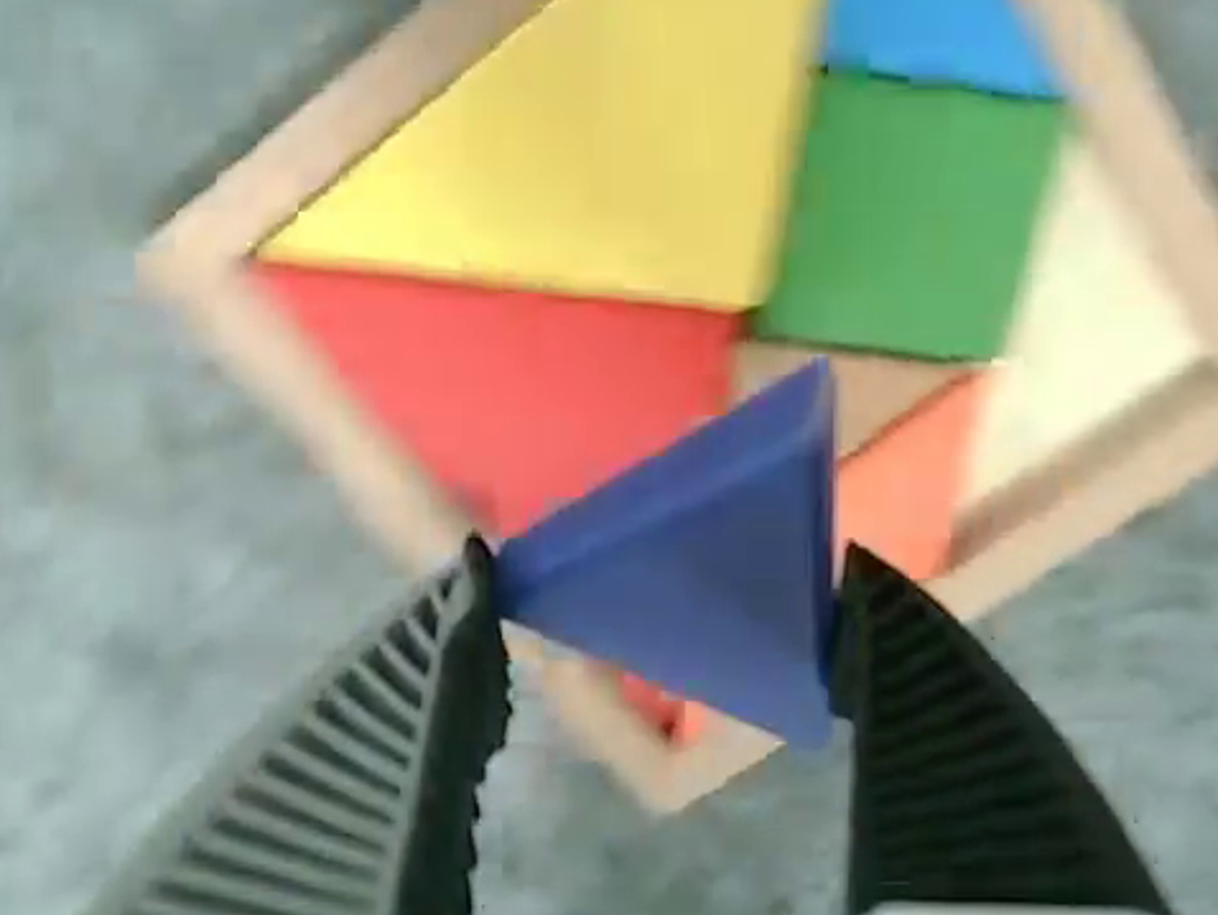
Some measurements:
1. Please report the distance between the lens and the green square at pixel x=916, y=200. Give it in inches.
~6.5 in
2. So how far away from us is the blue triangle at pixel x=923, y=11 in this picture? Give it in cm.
~15.5 cm
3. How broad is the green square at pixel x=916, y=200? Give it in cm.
~3.5 cm
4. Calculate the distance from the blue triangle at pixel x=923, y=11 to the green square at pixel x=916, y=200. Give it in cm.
~2.5 cm
